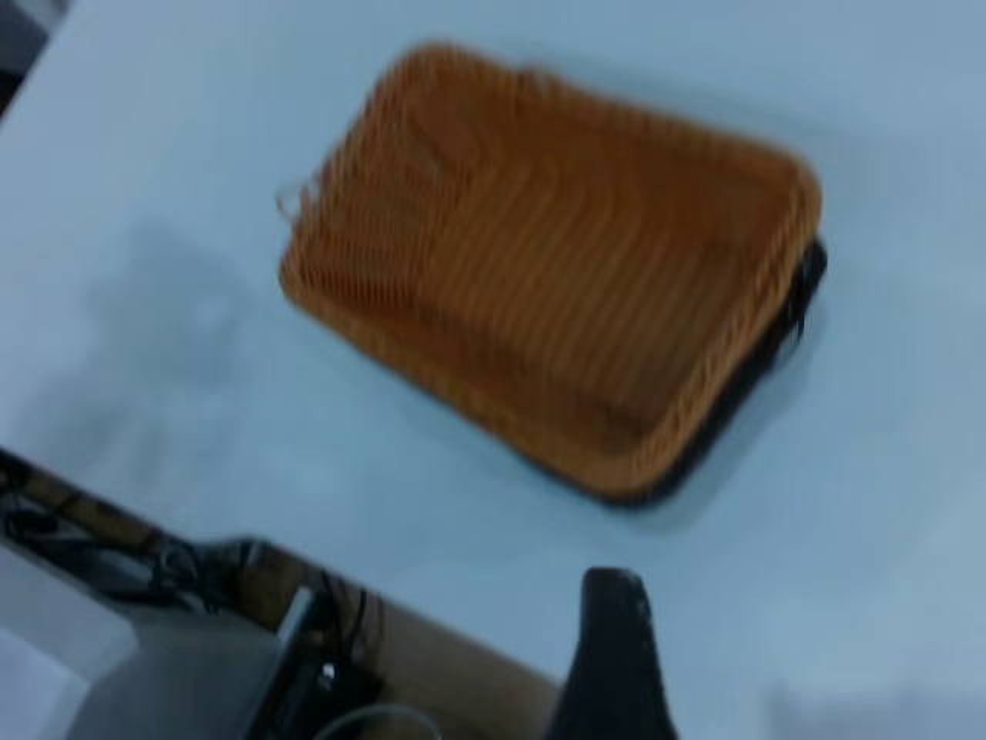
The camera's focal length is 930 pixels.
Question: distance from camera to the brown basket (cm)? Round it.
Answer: approx. 66 centimetres

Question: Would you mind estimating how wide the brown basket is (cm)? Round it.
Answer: approx. 21 centimetres

